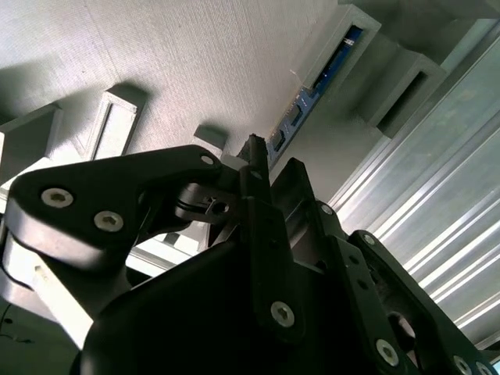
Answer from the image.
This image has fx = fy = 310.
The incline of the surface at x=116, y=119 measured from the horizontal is 2 deg.
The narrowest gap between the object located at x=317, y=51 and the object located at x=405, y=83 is 20mm.
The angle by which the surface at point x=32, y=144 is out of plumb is 3 deg.
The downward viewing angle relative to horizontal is 57 deg.
